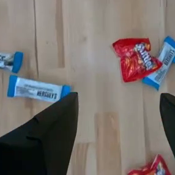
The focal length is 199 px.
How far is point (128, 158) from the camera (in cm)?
34.3
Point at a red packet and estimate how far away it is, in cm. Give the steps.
Pixel: (136, 59)
Edges: (132, 38), (143, 77)
Apparent size = sqrt((143 - 132)^2 + (77 - 38)^2) = 41 px
Real size ≈ 6.8 cm
Distance = focal length * real size / apparent size = 199 * 6.8 / 41 = 33.0 cm
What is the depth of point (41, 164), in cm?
5.7
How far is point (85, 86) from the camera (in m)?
0.333
